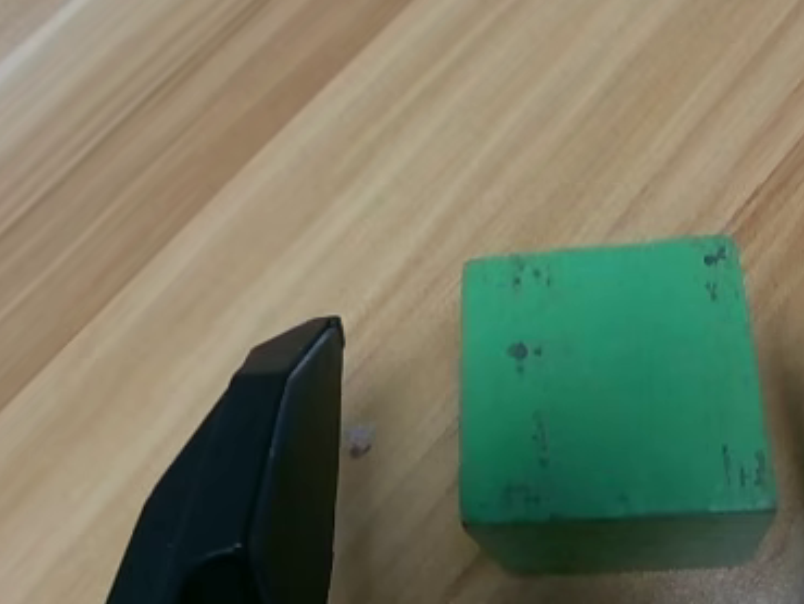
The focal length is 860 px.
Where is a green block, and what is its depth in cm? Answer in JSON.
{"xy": [613, 420], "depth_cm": 11.1}
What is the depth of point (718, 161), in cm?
17.3
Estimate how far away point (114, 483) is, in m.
0.16
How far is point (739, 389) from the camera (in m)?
0.11
